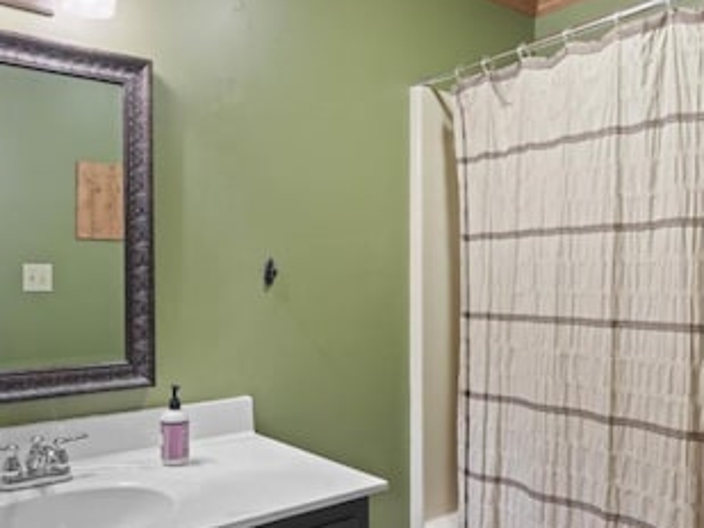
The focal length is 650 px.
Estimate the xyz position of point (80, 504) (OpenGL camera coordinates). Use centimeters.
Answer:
(-59, -52, -134)

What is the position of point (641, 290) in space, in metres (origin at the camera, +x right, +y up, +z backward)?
(0.75, -0.07, -1.79)

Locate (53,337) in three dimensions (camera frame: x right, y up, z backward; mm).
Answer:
(-733, -182, -1513)

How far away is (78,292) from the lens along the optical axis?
1.56 metres

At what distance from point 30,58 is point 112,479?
1002mm

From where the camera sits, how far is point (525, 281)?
2.07m

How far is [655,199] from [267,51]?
3.80 ft

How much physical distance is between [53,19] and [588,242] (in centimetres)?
154

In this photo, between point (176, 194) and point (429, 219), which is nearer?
point (176, 194)

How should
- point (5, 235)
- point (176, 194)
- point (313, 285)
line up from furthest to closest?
1. point (313, 285)
2. point (176, 194)
3. point (5, 235)

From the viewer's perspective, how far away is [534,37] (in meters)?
2.88

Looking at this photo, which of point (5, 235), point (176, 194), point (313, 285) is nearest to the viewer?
point (5, 235)

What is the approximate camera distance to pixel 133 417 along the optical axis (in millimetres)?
1606

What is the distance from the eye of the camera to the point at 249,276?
1.90 meters

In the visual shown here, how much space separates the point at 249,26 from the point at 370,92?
19.5 inches

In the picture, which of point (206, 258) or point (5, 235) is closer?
point (5, 235)

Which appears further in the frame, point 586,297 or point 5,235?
point 586,297

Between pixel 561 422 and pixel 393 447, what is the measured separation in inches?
24.1

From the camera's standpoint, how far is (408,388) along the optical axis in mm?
2340

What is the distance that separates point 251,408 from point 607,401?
39.1 inches

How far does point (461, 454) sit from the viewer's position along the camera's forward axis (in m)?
2.24

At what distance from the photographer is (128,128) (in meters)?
1.64

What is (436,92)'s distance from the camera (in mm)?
2385
